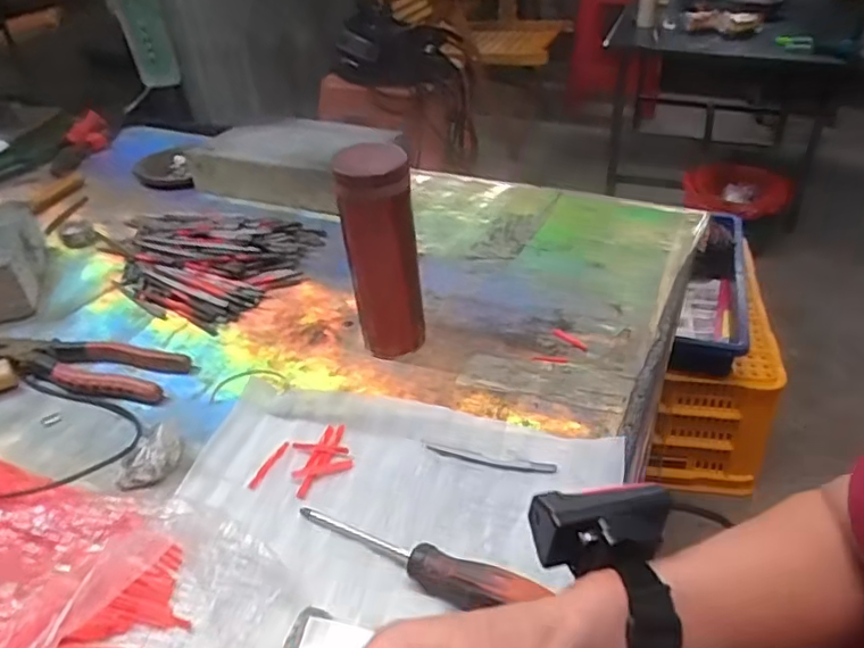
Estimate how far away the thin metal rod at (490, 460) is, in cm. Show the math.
Edge pixels: (427, 449), (557, 470)
True size ≈ 10.2 cm
Apparent size = √((557 - 427)² + (470 - 449)²) = 132 px
Focal length ≈ 660 px
Depth = focal length · true size / apparent size = 660 · 10.2 / 132 = 51.0 cm
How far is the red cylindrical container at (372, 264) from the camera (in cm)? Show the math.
Edge pixels: (368, 142), (394, 359)
True size ≈ 19.1 cm
Apparent size = √((394 - 368)² + (359 - 142)²) = 219 px
Depth = focal length · true size / apparent size = 660 · 19.1 / 219 = 57.6 cm
